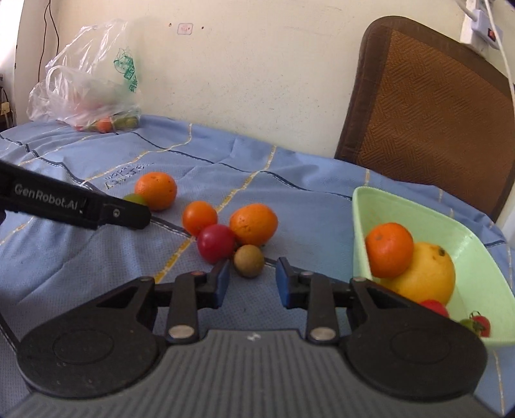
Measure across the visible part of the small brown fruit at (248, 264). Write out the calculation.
Real size ≈ 2.4 cm
Endpoints: (248, 244), (248, 278)
Apparent size = 278 - 244 = 34 px
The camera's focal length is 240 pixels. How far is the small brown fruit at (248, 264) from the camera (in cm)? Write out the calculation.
Distance = focal length · real size / apparent size = 240 · 2.4 / 34 = 16.9 cm
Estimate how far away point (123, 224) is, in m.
0.144
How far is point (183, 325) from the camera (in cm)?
6.0
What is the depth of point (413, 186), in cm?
32.6
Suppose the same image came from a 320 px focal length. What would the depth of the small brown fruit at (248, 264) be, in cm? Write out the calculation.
Distance = focal length · real size / apparent size = 320 · 2.4 / 34 = 22.6 cm
